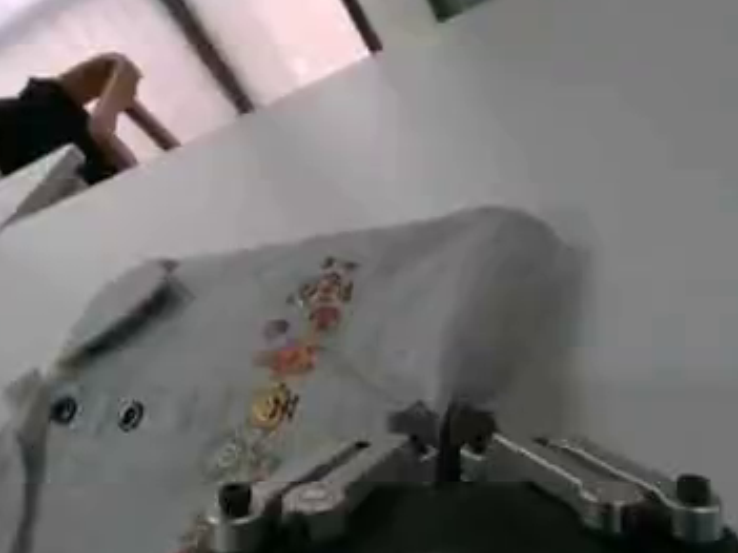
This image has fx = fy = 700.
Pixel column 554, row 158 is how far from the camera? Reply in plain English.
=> Somewhere near 33.2 centimetres.
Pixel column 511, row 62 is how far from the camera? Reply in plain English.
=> Somewhere near 43.7 centimetres.
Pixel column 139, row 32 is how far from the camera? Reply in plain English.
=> Somewhere near 193.8 centimetres.
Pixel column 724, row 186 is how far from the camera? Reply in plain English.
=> Somewhere near 25.7 centimetres.
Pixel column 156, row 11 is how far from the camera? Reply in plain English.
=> Somewhere near 188.1 centimetres.
